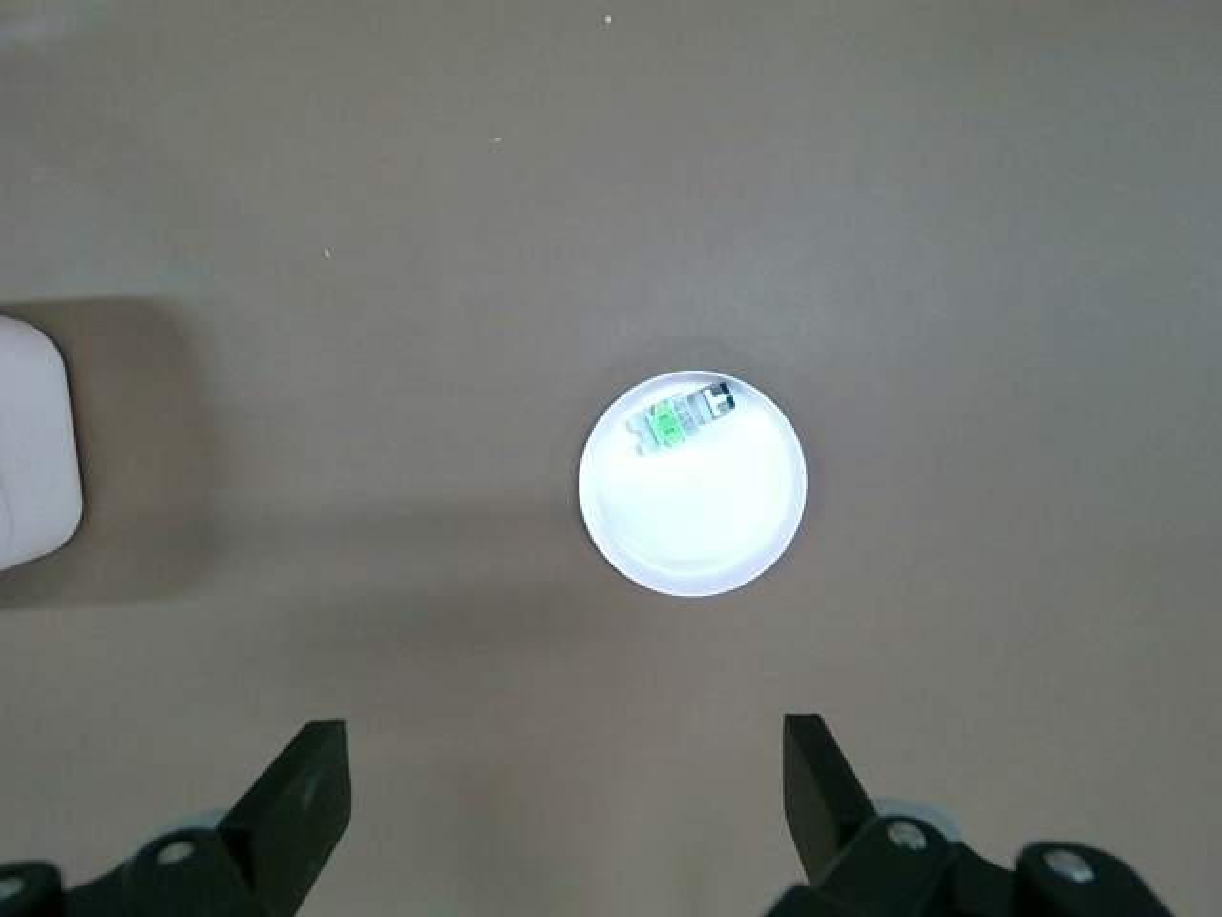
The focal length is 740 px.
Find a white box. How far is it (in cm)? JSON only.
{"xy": [29, 449], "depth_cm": 55.5}
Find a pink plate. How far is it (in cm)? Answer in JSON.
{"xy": [690, 545], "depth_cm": 61.8}
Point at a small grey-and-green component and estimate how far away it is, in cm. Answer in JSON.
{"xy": [673, 426], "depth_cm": 57.9}
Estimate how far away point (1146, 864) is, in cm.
64.0
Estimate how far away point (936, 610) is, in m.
0.622
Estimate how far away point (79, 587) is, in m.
0.633
